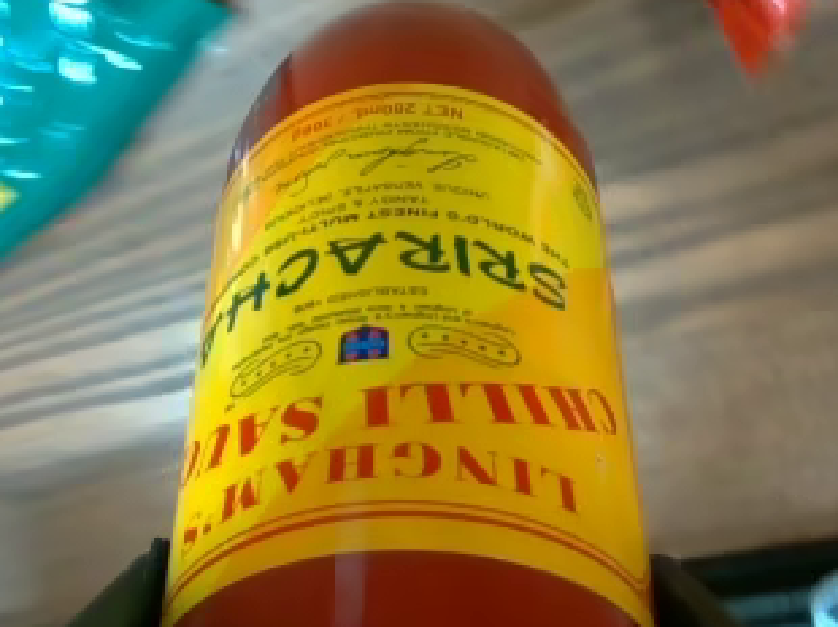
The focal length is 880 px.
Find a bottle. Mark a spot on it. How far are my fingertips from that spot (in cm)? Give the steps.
Where the fingertips would meet: at (411, 597), depth ≈ 9.5 cm
Bottle: at (406, 593), depth ≈ 7.1 cm
Forward = object depth - fingertip depth = 7.1 - 9.5 = -2.4 cm
Right of the fingertips ≈ 0.0 cm
Down from the fingertips ≈ -0.9 cm
Straight-line distance = sqrt(forward^2 + right^2 + down^2) = sqrt((-2.4)^2 + 0.0^2 + (-0.9)^2) = 2.6 cm
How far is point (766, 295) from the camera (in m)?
0.23
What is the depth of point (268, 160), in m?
0.11
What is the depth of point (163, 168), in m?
0.25
